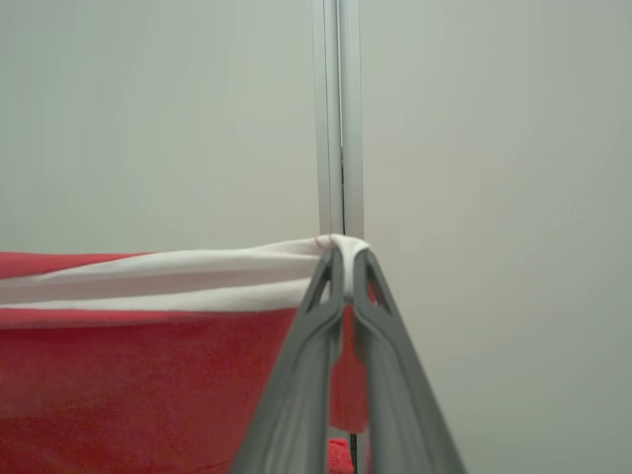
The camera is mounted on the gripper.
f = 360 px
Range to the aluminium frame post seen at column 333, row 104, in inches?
approx. 22.4 inches
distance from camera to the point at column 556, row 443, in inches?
approx. 19.2 inches
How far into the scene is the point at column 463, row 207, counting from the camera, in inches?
approx. 20.2 inches
